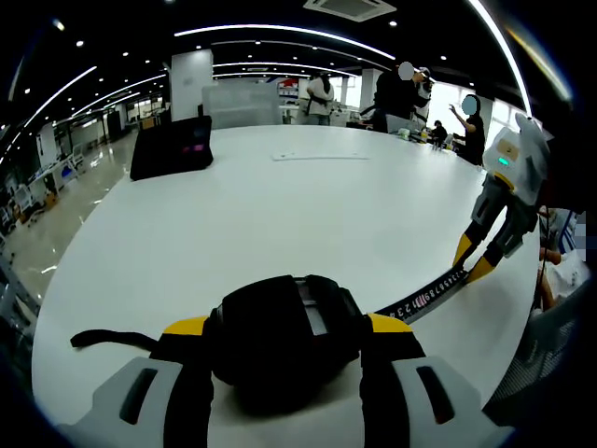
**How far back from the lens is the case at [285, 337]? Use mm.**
~73 mm

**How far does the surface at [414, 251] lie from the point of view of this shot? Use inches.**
~9.1 in

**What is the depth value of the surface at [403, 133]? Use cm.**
~104.8 cm

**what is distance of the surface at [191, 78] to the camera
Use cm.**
~310.2 cm

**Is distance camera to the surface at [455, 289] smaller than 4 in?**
no

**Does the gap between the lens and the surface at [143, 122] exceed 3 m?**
yes

